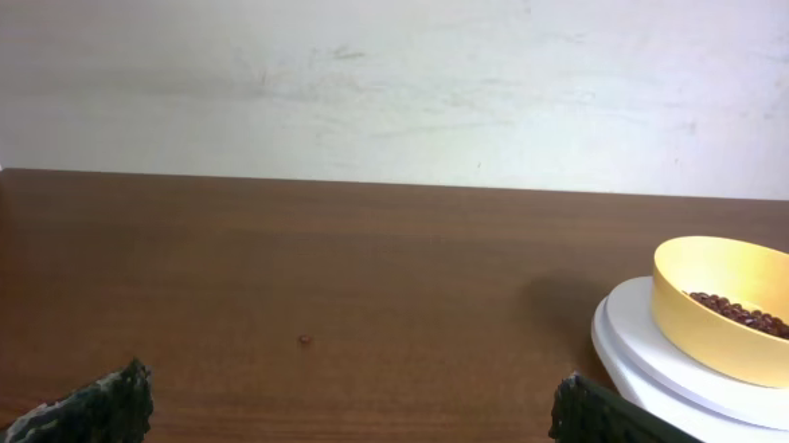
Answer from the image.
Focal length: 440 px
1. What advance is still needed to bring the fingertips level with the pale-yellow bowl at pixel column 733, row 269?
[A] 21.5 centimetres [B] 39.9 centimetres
[A]
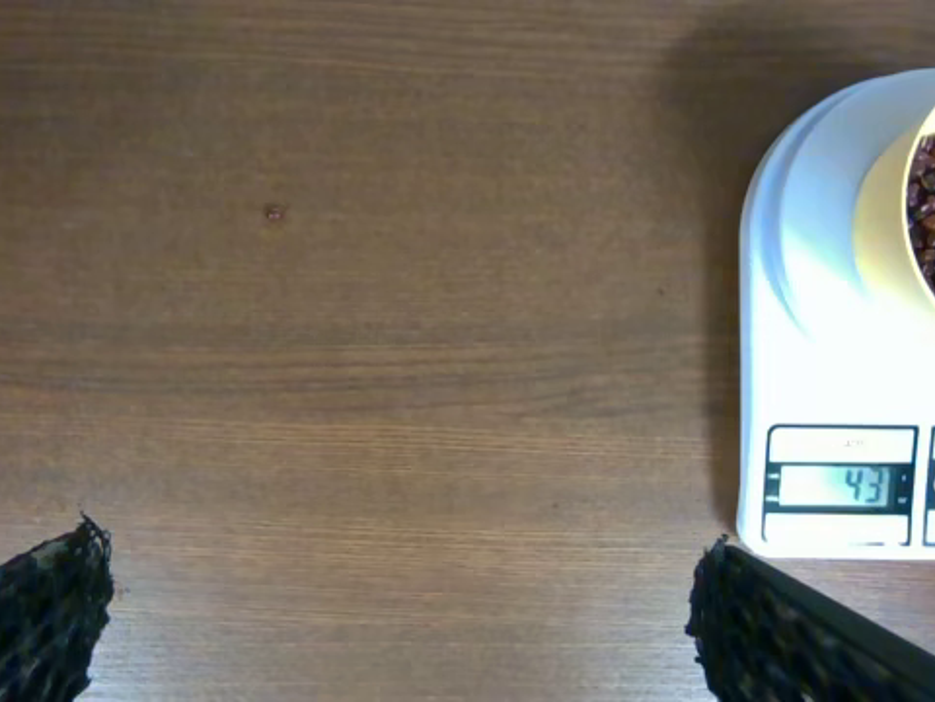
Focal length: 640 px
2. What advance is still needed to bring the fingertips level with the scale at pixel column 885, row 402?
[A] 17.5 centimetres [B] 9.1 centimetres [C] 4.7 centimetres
[A]
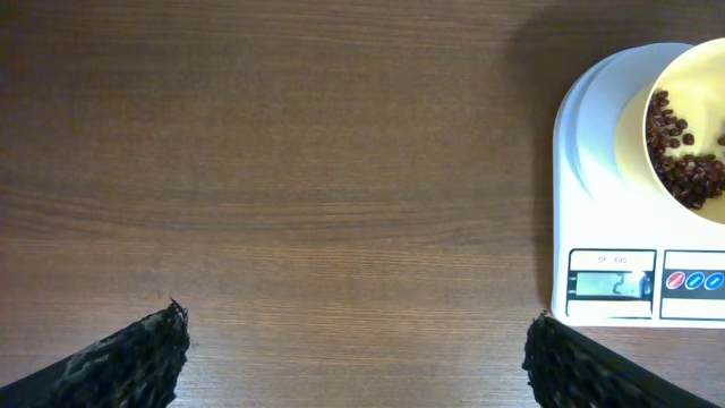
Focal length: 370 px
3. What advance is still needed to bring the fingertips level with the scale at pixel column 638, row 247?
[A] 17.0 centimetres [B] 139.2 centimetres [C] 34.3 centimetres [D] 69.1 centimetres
[A]
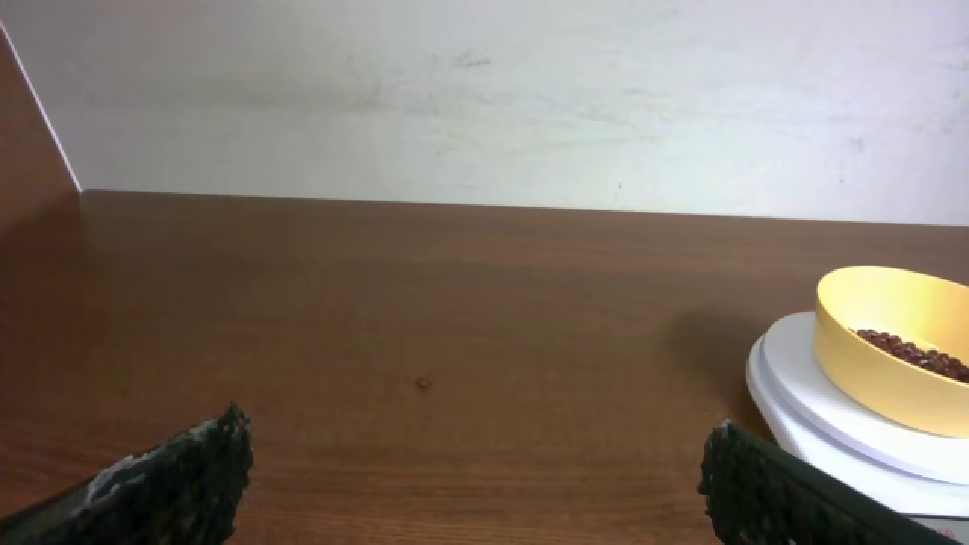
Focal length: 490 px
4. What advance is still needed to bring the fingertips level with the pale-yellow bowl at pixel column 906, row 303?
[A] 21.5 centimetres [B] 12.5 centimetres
[A]
